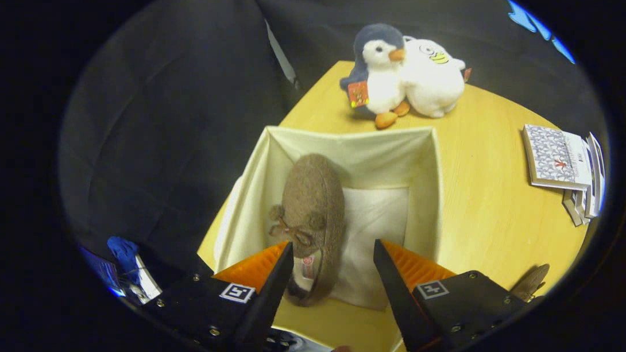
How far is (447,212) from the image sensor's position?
253 millimetres

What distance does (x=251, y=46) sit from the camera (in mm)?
567

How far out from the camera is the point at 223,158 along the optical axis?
778mm

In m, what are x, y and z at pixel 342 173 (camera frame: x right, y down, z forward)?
(0.040, -0.004, 0.262)

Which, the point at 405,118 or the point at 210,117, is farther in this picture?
the point at 210,117

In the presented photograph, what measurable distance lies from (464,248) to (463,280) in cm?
24.5

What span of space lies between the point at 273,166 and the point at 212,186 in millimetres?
694

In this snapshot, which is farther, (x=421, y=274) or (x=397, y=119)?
(x=397, y=119)

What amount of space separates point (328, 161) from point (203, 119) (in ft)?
2.061

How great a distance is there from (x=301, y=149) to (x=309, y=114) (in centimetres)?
28.7

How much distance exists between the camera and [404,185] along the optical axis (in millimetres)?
272

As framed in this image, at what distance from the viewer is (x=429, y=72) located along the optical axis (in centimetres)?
24.7

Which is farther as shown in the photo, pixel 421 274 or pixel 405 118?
pixel 405 118

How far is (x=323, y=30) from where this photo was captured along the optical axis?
49.7cm

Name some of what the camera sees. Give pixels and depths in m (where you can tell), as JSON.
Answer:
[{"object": "open cream fabric storage box", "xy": [413, 157], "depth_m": 0.194}, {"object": "brown felt shoe", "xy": [313, 210]}, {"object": "plush penguin", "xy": [379, 74], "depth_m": 0.280}, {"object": "wooden table", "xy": [494, 203]}, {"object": "white plush toy", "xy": [434, 77], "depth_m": 0.249}]

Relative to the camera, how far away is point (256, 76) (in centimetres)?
68.6

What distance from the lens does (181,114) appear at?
1.724ft

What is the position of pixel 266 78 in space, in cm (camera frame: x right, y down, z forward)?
(-22.3, -50.3, 73.2)
